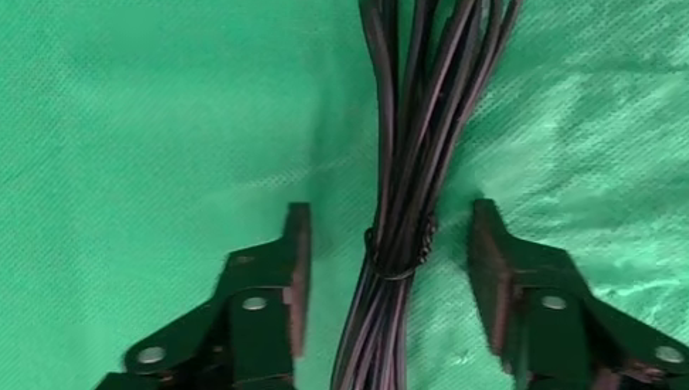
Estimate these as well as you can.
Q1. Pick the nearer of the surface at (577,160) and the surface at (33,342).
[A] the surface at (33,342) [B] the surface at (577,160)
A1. [B]

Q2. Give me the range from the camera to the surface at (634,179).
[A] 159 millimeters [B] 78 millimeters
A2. [A]

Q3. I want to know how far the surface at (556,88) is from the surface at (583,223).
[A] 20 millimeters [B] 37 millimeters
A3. [B]

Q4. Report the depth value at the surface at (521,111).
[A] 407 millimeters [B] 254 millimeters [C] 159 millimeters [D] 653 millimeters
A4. [C]

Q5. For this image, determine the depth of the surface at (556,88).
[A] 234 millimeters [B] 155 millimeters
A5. [B]

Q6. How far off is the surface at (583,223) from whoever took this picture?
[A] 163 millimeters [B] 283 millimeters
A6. [A]

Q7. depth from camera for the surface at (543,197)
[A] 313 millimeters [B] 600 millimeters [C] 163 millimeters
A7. [C]

